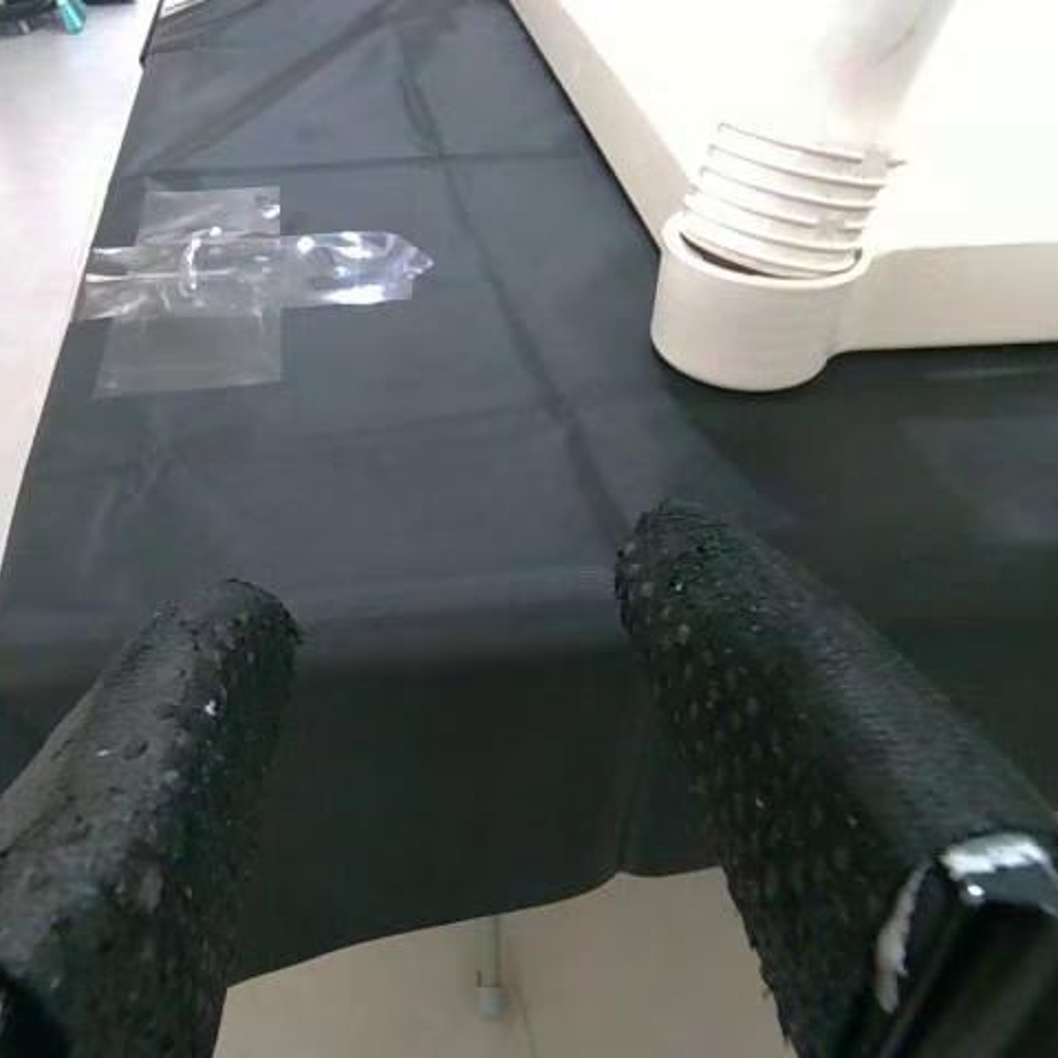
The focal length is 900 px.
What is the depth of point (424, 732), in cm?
23.1
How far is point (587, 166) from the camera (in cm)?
41.0
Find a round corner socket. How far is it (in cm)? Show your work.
Pixel: (735, 329)
Endpoints: (658, 292), (839, 330)
Apparent size = √((839 − 658)² + (330 − 292)²) = 185 px
Actual size ≈ 5.8 cm
Distance from the camera = focal length × actual size / apparent size = 900 × 5.8 / 185 = 28.2 cm
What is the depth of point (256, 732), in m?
0.085
